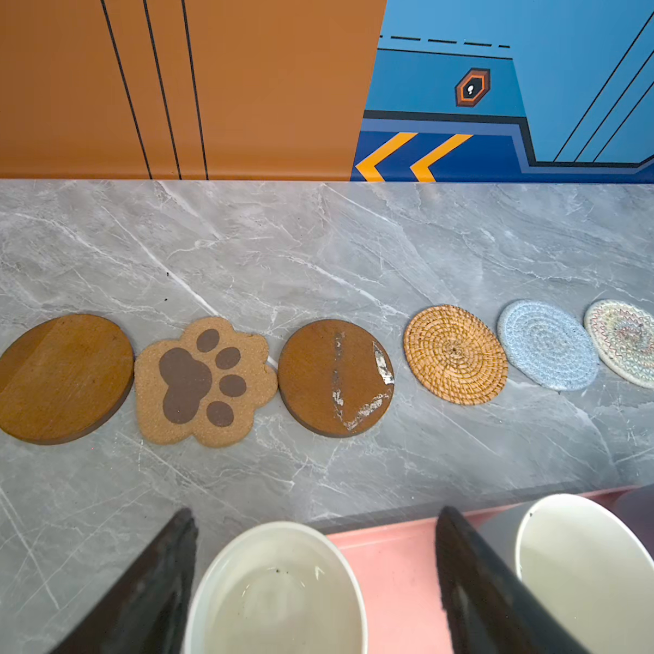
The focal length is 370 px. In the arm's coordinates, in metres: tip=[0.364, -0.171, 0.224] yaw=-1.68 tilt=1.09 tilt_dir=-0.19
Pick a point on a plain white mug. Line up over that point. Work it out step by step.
Plain white mug: pixel (277, 589)
Spot straight below the gripper: (273, 575)
Offset right in the picture ≈ 0.004 m
Offset up in the picture ≈ -0.008 m
Picture right, in the arm's axes = (cos(yaw), sin(yaw)) = (cos(-1.68), sin(-1.68)) = (-0.109, -0.994)
Picture up, in the arm's axes = (-sin(yaw), cos(yaw)) = (0.994, -0.109)
Move = offset right × picture right + offset up × picture up = 0.004 × (-0.109, -0.994) + (-0.008) × (0.994, -0.109) = (-0.008, -0.003) m
Target = tip + move = (0.364, -0.171) + (-0.008, -0.003) = (0.356, -0.174) m
Length of the move = √((-0.008)² + (-0.003)²) = 0.009 m
Lined up already (within 0.02 m)? 0.009 < 0.02, so yes
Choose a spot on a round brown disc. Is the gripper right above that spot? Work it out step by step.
Round brown disc: pixel (59, 379)
Spot straight below the gripper: (273, 575)
Offset right in the picture ≈ -0.185 m
Offset up in the picture ≈ 0.130 m
Picture right, in the arm's axes = (cos(yaw), sin(yaw)) = (cos(-1.68), sin(-1.68)) = (-0.109, -0.994)
Picture up, in the arm's axes = (-sin(yaw), cos(yaw)) = (0.994, -0.109)
Move = offset right × picture right + offset up × picture up = -0.185 × (-0.109, -0.994) + 0.130 × (0.994, -0.109) = (0.149, 0.170) m
Target = tip + move = (0.364, -0.171) + (0.149, 0.170) = (0.513, -0.001) m
Length of the move = √(0.149² + 0.170²) = 0.226 m
Lined up (within 0.02 m)? 0.226 ≥ 0.02, so no
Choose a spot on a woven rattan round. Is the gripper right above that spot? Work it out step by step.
Woven rattan round: pixel (456, 355)
Spot straight below the gripper: (273, 575)
Offset right in the picture ≈ 0.177 m
Offset up in the picture ≈ 0.175 m
Picture right, in the arm's axes = (cos(yaw), sin(yaw)) = (cos(-1.68), sin(-1.68)) = (-0.109, -0.994)
Picture up, in the arm's axes = (-sin(yaw), cos(yaw)) = (0.994, -0.109)
Move = offset right × picture right + offset up × picture up = 0.177 × (-0.109, -0.994) + 0.175 × (0.994, -0.109) = (0.155, -0.195) m
Target = tip + move = (0.364, -0.171) + (0.155, -0.195) = (0.519, -0.366) m
Length of the move = √(0.155² + (-0.195)²) = 0.249 m
Lined up (within 0.02 m)? 0.249 ≥ 0.02, so no
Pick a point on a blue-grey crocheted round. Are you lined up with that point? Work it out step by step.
Blue-grey crocheted round: pixel (547, 344)
Spot straight below the gripper: (273, 575)
Offset right in the picture ≈ 0.283 m
Offset up in the picture ≈ 0.193 m
Picture right, in the arm's axes = (cos(yaw), sin(yaw)) = (cos(-1.68), sin(-1.68)) = (-0.109, -0.994)
Picture up, in the arm's axes = (-sin(yaw), cos(yaw)) = (0.994, -0.109)
Move = offset right × picture right + offset up × picture up = 0.283 × (-0.109, -0.994) + 0.193 × (0.994, -0.109) = (0.161, -0.302) m
Target = tip + move = (0.364, -0.171) + (0.161, -0.302) = (0.525, -0.473) m
Length of the move = √(0.161² + (-0.302)²) = 0.342 m
Lined up (within 0.02 m)? 0.342 ≥ 0.02, so no
